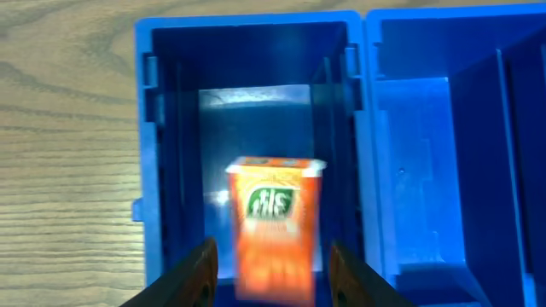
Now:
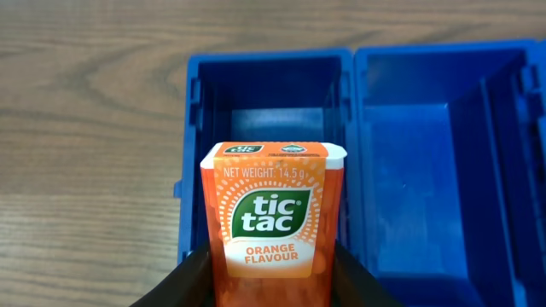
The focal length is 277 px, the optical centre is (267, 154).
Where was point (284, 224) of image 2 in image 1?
moved
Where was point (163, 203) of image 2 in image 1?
[121, 208]
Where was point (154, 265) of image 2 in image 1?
[118, 283]
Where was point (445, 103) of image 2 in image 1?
[447, 76]
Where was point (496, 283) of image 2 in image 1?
[501, 274]
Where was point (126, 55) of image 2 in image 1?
[47, 16]
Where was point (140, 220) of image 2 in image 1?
[93, 231]
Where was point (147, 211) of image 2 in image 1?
[101, 219]
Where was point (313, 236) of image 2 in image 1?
moved
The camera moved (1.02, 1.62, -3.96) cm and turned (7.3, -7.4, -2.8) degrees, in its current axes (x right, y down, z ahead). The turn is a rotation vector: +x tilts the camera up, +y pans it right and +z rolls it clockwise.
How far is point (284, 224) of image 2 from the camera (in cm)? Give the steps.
Same point in image 1: it moved, so can't triangulate
Depth by eye ≈ 7.1 cm
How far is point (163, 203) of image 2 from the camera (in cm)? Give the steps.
Same point in image 1: (121, 208)
Lens distortion: small
Corrected for the turn = (121, 208) rotated by (-7.3, 7.4, 2.8) degrees = (157, 235)
Shift in y = 235 - 203 = 32 px
Pixels from centre = 235 - 154 = 81 px
Depth = (focal length × move down - pixels from centre × move ahead) / shift = (277 × 1.62 - 81 × (-3.96)) / 32 = (448.74 - (-320.76)) / 32 = 769.5 / 32 = 24.0 cm
